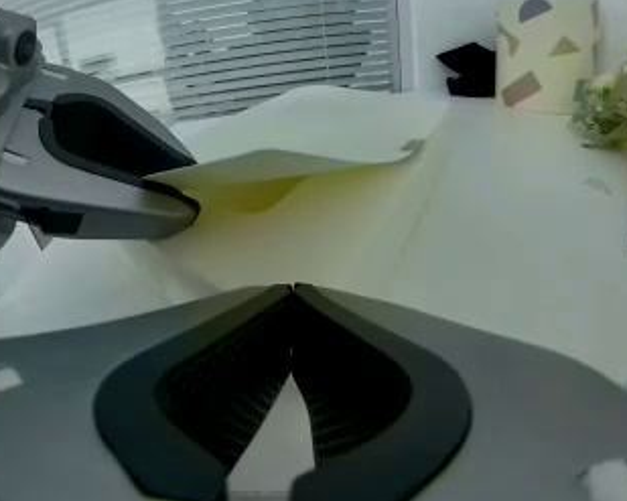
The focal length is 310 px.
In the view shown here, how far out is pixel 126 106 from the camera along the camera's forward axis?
0.152 metres

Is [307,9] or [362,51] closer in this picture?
[307,9]

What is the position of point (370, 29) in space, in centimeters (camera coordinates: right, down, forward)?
(12.6, -44.5, 51.2)

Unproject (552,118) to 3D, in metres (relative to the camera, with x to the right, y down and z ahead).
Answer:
(0.374, -0.172, 0.375)

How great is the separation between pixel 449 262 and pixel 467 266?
0.013 meters

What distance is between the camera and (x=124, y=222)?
0.131 metres

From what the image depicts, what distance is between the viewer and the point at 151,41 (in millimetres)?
489

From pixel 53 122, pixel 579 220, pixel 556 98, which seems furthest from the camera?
pixel 556 98

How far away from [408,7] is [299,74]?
0.270m

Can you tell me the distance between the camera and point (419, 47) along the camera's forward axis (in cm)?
50.9

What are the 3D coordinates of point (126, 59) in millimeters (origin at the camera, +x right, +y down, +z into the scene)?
(-417, -388, 508)

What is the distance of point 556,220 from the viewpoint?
8.76 inches

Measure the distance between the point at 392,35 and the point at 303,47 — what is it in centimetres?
19.3

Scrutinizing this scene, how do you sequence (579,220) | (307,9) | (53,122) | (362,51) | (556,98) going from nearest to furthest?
(53,122)
(579,220)
(556,98)
(307,9)
(362,51)

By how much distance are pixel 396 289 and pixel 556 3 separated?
46.9 centimetres

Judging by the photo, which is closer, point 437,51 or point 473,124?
point 473,124

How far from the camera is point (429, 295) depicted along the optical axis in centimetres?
19.6

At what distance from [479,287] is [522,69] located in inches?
16.30

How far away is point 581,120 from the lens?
1.037 ft

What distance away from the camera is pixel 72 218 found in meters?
0.116

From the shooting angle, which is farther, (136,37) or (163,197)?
(136,37)

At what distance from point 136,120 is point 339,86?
0.543 meters

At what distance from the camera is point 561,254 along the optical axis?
19.7 cm
